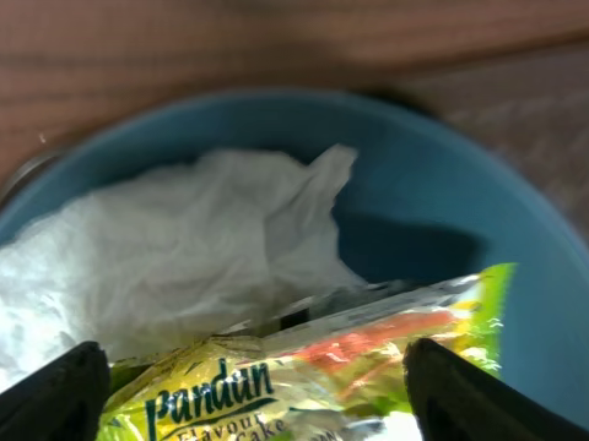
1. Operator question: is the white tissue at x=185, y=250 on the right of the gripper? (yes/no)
no
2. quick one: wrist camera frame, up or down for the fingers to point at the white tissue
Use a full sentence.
To face the white tissue head-on, the arm should shift in its camera frame up.
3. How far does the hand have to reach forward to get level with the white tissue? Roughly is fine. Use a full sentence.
Measured along the approach axis, the fingertips are short of the white tissue by 0.03 m.
